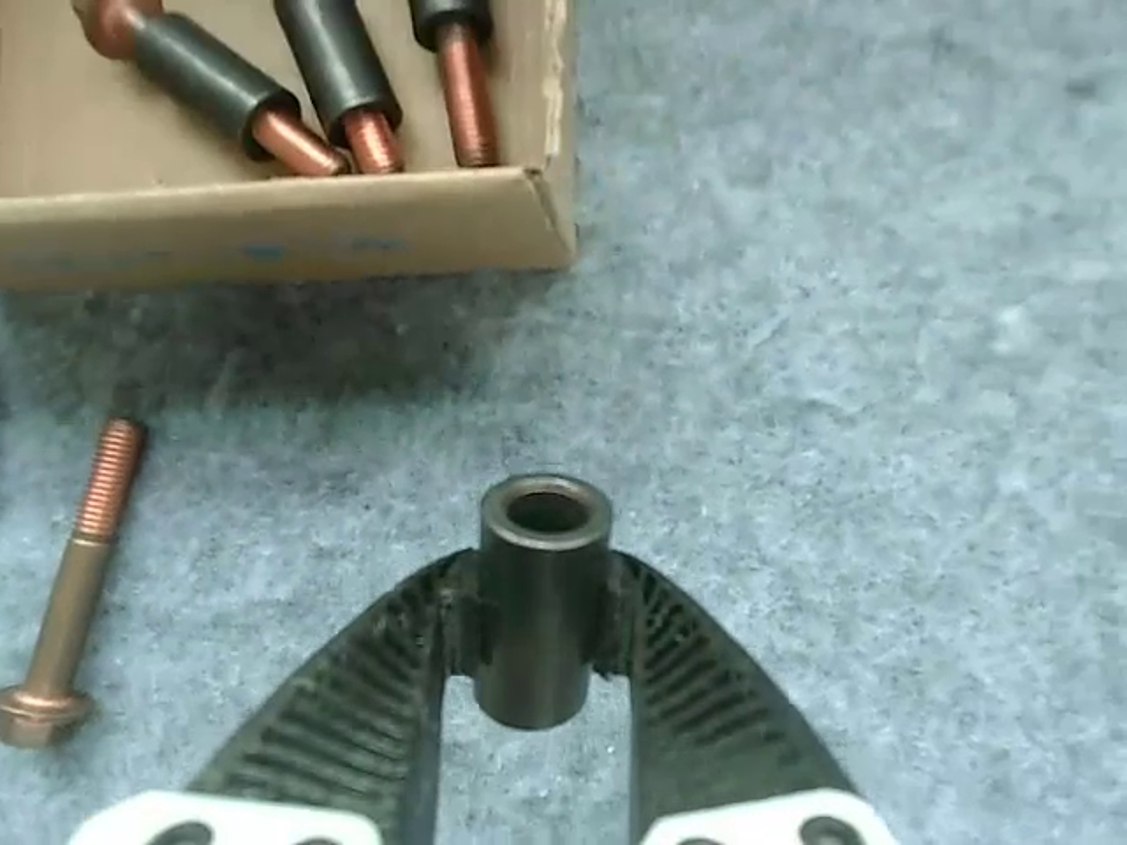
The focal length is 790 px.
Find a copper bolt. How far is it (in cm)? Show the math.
Location: (44, 708)
Opposite edges: (27, 747), (137, 467)
Size in the image = sqrt((137 - 27)**2 + (747 - 467)**2) = 301 px
Actual size ~ 6.6 cm
Distance = focal length * actual size / size in the image = 790 * 6.6 / 301 = 17.3 cm
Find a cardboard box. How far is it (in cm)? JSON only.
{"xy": [124, 194], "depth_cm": 13.7}
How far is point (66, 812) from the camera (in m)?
0.187
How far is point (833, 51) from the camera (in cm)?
17.6
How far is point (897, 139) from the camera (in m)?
0.172
